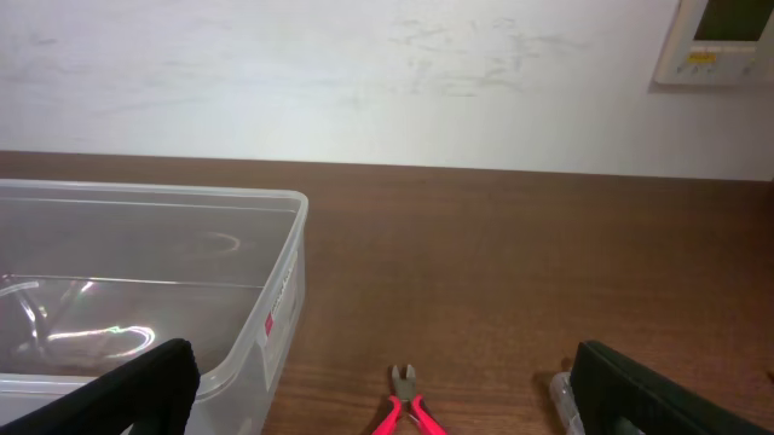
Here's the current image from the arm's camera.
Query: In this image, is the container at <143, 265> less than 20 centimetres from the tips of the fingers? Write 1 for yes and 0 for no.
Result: 0
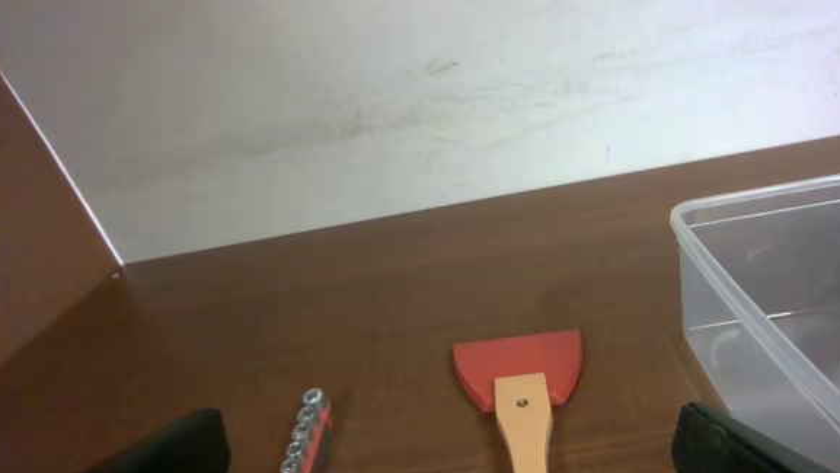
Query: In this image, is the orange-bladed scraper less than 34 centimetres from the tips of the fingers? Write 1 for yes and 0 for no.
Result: 1
